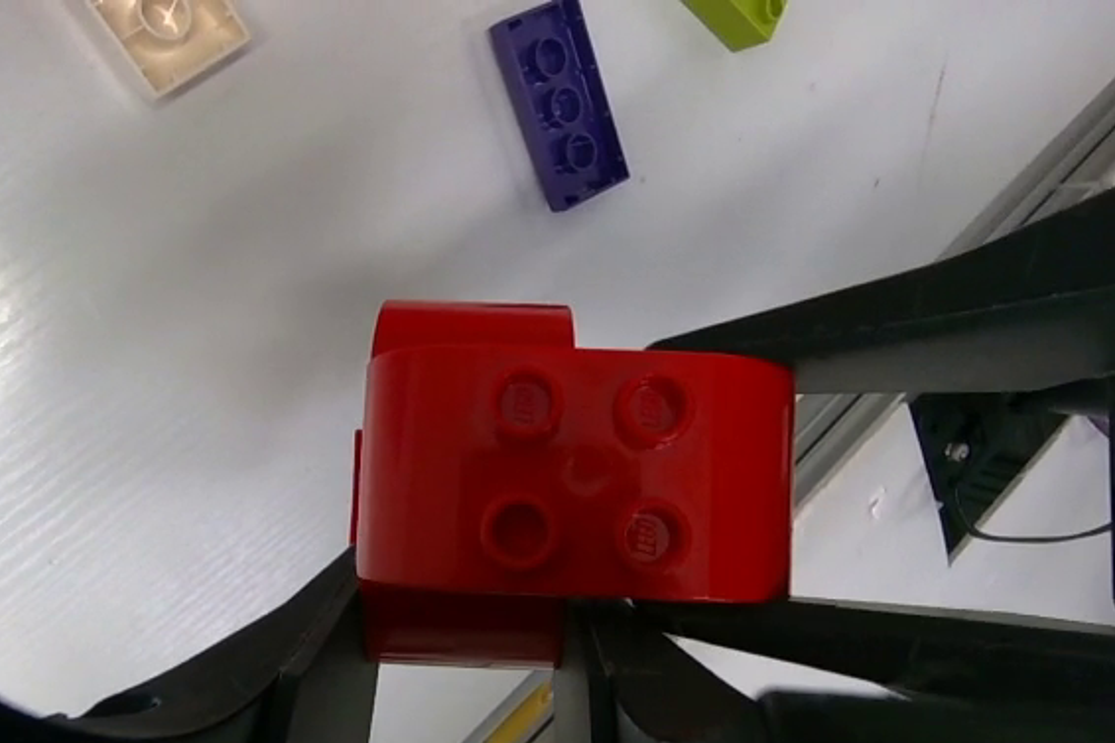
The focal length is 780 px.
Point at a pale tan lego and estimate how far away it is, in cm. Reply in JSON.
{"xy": [170, 40], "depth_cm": 19.8}
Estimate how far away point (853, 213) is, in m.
0.363
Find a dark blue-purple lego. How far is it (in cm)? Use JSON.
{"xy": [542, 48], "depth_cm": 26.1}
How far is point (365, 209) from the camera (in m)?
0.251
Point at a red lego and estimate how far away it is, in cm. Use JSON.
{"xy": [538, 472], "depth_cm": 9.9}
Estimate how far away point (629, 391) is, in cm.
9.8
